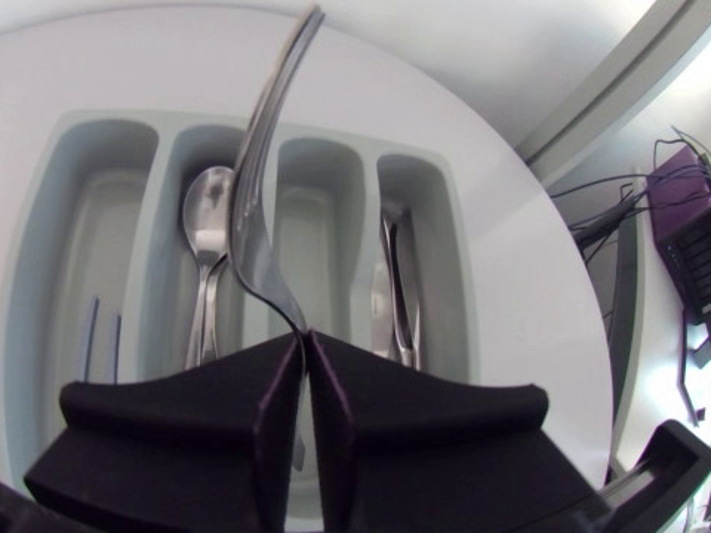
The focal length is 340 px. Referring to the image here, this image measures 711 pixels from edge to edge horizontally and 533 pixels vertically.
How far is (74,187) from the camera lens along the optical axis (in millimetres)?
170

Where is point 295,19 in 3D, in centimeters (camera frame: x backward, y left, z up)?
(-34.2, 6.6, 31.5)

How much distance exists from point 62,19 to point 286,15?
1.060ft

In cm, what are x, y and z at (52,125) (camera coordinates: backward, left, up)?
(-18.9, 26.7, 12.6)

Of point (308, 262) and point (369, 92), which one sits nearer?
point (308, 262)

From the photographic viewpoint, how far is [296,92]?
291 mm

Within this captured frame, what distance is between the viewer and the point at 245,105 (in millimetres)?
265

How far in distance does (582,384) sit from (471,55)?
517mm

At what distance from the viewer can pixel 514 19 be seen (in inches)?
15.51

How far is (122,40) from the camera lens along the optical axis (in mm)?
243

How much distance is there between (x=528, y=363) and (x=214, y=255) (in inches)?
11.14

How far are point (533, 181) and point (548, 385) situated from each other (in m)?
0.249

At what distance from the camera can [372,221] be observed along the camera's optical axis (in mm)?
205

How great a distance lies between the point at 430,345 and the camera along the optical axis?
0.732 ft

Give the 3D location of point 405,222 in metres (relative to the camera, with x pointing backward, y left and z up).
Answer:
(-0.266, -0.040, 0.034)

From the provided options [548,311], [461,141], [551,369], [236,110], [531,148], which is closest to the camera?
[236,110]

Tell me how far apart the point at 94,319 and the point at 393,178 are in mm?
232

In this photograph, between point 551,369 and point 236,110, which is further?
point 551,369

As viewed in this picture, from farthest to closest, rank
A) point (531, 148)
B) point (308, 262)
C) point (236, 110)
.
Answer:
1. point (531, 148)
2. point (236, 110)
3. point (308, 262)

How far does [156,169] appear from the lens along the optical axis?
15.9cm

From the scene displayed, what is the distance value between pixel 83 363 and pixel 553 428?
39.8 cm

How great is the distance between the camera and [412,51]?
0.458 meters

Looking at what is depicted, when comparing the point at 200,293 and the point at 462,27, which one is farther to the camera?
the point at 462,27
